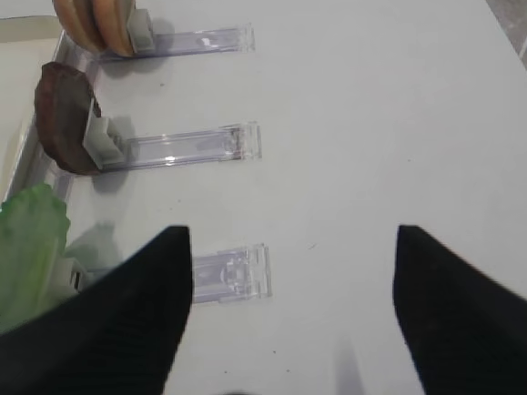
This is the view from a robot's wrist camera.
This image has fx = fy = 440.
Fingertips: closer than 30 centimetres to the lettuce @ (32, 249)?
Yes
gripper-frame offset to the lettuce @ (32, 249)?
Left by 16.1 centimetres, down by 8.4 centimetres, forward by 13.5 centimetres
